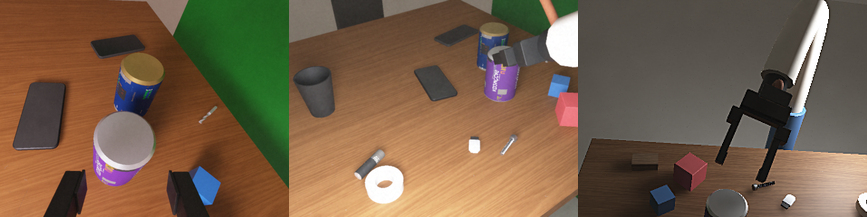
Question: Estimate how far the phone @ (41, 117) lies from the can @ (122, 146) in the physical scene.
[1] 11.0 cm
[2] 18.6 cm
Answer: 2

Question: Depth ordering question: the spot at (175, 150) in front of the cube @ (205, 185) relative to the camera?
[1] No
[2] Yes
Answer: 1

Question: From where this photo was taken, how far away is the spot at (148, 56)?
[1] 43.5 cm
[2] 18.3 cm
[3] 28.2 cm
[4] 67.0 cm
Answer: 3

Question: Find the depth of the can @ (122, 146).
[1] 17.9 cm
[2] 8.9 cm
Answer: 1

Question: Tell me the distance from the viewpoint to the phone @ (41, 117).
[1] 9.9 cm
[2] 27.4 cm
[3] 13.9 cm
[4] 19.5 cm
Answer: 2

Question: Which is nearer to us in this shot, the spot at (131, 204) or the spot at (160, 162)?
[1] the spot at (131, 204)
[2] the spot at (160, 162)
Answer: 1

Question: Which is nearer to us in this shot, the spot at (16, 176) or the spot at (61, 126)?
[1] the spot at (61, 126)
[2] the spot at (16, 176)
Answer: 2

